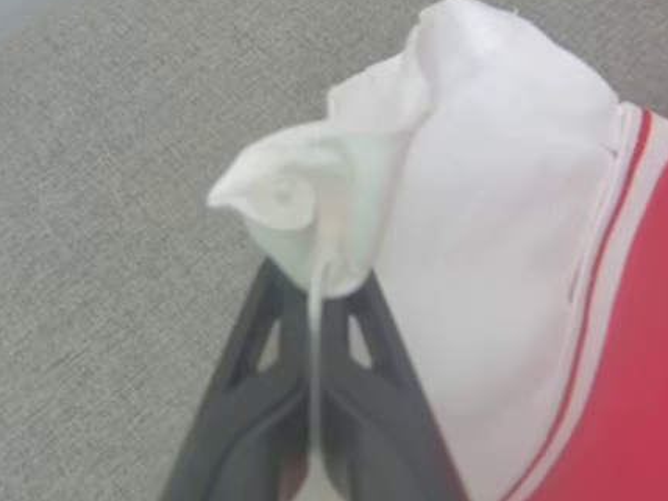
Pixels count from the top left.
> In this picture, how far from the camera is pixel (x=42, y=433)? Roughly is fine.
Roughly 231 millimeters.
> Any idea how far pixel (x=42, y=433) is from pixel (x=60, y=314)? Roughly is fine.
My estimate is 38 millimeters.
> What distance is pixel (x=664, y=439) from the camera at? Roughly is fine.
Approximately 215 millimeters.
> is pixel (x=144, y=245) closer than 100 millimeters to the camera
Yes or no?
No.
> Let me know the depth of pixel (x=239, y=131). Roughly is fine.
Around 272 millimeters.
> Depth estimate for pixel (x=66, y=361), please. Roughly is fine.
About 240 millimeters.
